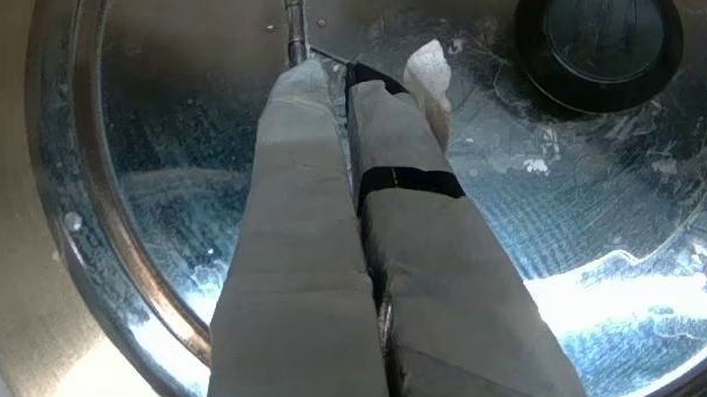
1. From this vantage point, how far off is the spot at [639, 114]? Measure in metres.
0.21 metres.
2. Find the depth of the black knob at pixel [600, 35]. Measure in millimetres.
190 millimetres.
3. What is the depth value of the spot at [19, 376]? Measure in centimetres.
20 centimetres.
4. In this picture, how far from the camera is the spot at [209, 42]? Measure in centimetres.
21 centimetres.
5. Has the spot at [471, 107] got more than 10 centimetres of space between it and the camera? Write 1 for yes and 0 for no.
1
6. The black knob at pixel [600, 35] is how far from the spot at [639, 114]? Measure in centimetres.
3 centimetres.
